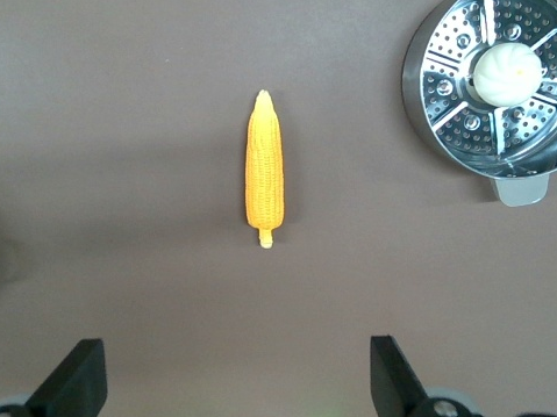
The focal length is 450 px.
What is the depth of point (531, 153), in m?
0.585
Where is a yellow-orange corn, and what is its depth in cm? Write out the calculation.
Pixel: (266, 173)
Edge pixels: (264, 90), (264, 247)
Size in pixels = 247 − 90 = 157 px
Real size ≈ 21.1 cm
Depth = focal length × real size / size in pixels = 450 × 21.1 / 157 = 60.5 cm
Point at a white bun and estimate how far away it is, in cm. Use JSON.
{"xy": [507, 76], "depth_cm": 53.8}
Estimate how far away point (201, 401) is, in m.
0.694
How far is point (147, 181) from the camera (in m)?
0.618
